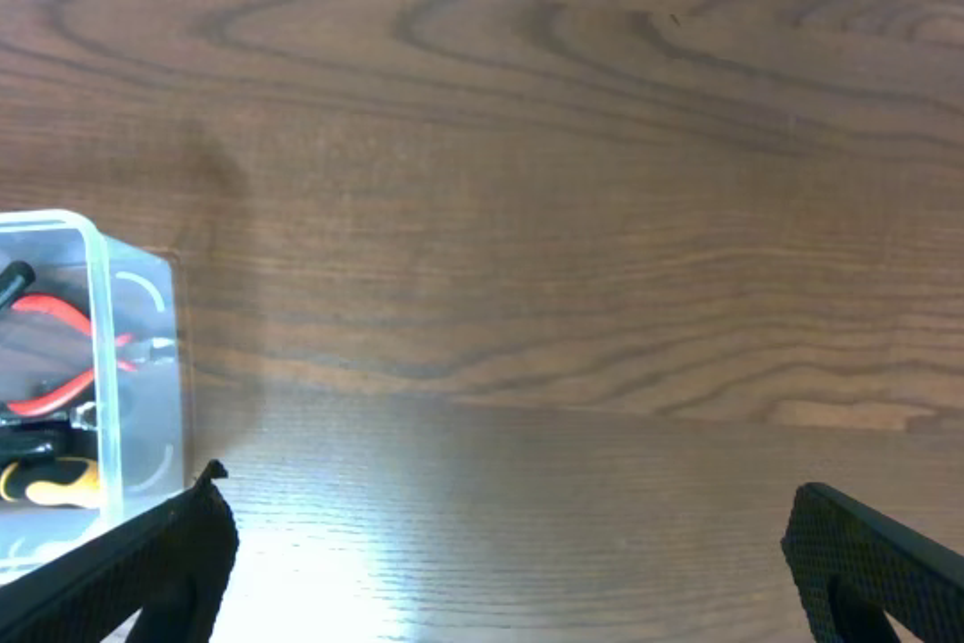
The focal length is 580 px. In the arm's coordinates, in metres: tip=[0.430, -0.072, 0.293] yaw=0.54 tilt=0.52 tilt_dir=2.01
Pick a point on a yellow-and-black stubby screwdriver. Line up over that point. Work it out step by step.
Yellow-and-black stubby screwdriver: pixel (56, 481)
Where the gripper would land: (482, 408)
Offset right in the picture ≈ -0.261 m
Offset up in the picture ≈ -0.043 m
Picture right, in the arm's axes = (cos(yaw), sin(yaw)) = (cos(0.54), sin(0.54)) = (0.858, 0.514)
Picture up, in the arm's axes = (-sin(yaw), cos(yaw)) = (-0.514, 0.858)
Move = offset right * picture right + offset up * picture up = -0.261 * (0.858, 0.514) + (-0.043) * (-0.514, 0.858) = (-0.202, -0.171) m
Target = tip + move = (0.430, -0.072) + (-0.202, -0.171) = (0.228, -0.243) m
Distance to move = sqrt((-0.202)^2 + (-0.171)^2) = 0.265 m
Lined up before the move (within 0.02 m)? 0.265 >= 0.02, so no
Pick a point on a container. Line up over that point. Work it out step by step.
Container: pixel (24, 354)
Where the gripper would land: (482, 408)
Offset right in the picture ≈ -0.310 m
Offset up in the picture ≈ 0.035 m
Picture right, in the arm's axes = (cos(yaw), sin(yaw)) = (cos(0.54), sin(0.54)) = (0.858, 0.514)
Picture up, in the arm's axes = (-sin(yaw), cos(yaw)) = (-0.514, 0.858)
Move = offset right * picture right + offset up * picture up = -0.310 * (0.858, 0.514) + 0.035 * (-0.514, 0.858) = (-0.284, -0.129) m
Target = tip + move = (0.430, -0.072) + (-0.284, -0.129) = (0.146, -0.201) m
Distance to move = sqrt((-0.284)^2 + (-0.129)^2) = 0.312 m
Lined up before the move (within 0.02 m)? 0.312 >= 0.02, so no
